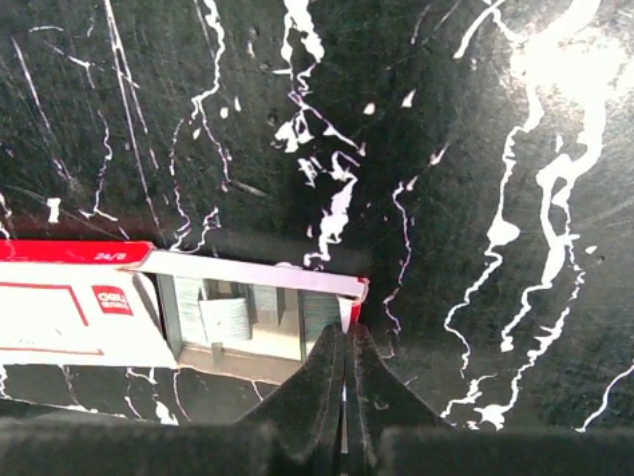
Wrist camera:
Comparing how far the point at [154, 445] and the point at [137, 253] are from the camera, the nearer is the point at [154, 445].
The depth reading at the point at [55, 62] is 12 cm.
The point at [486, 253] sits 13 cm from the camera.
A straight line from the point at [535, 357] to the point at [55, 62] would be 14 cm long.
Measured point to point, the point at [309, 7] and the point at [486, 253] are 7 cm apart.
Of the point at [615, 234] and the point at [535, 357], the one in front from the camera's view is the point at [615, 234].
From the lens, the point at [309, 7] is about 10 cm away.
